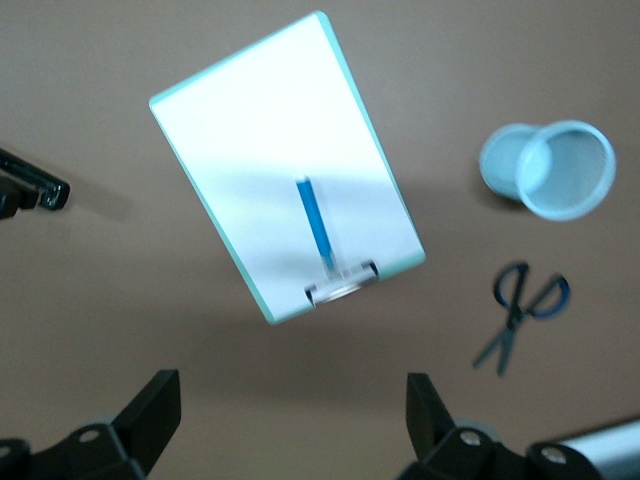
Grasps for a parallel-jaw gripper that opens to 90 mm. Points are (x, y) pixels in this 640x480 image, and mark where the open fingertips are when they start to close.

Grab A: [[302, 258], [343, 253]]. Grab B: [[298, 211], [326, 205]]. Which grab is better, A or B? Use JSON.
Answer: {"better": "B", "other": "slips"}

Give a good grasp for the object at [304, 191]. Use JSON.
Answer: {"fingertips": [[301, 223], [331, 214]]}

